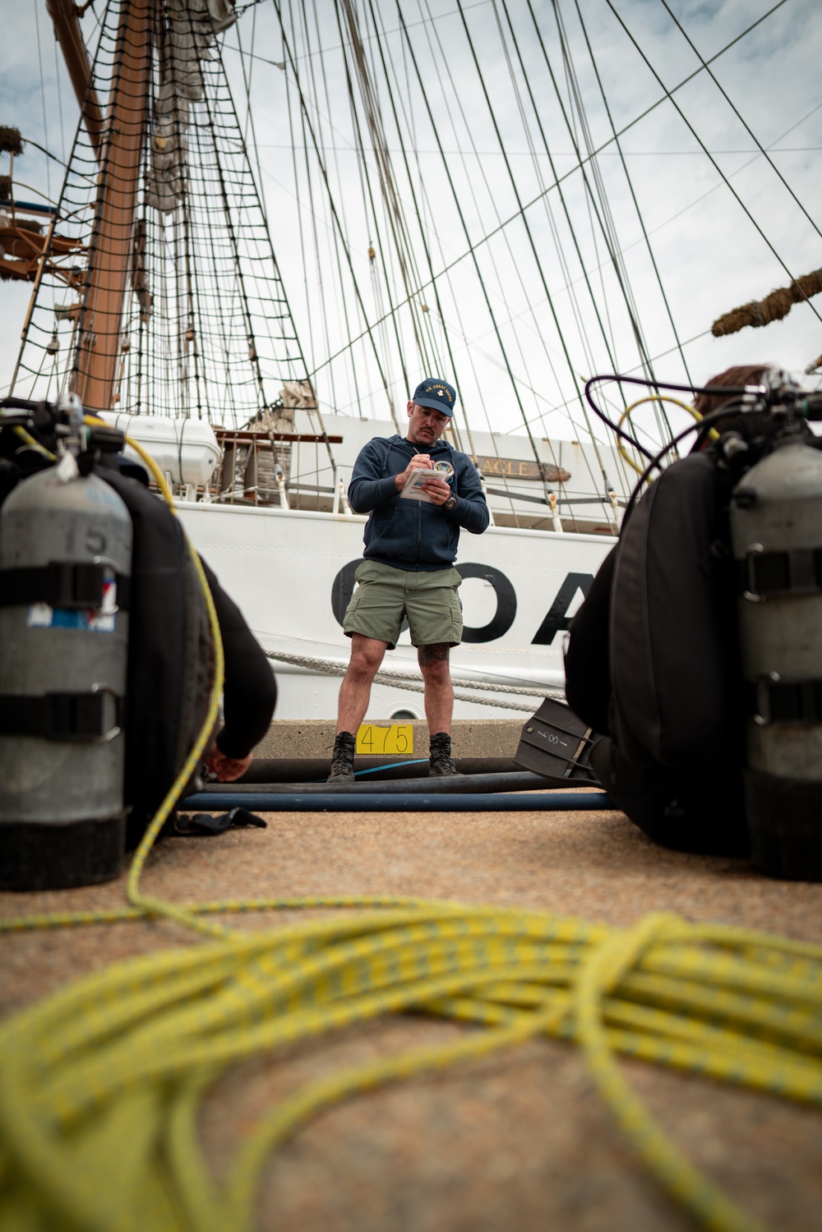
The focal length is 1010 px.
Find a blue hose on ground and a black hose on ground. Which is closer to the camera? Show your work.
Blue hose on ground: pixel (396, 801), depth ~ 344.2 cm
Black hose on ground: pixel (408, 785), depth ~ 385.9 cm
Compare the depths: 344.2 < 385.9
Closer to the camera: blue hose on ground
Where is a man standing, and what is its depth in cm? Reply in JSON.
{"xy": [409, 566], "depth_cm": 476.1}
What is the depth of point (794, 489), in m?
2.359
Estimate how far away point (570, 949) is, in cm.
178.6
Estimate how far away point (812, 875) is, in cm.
231.2
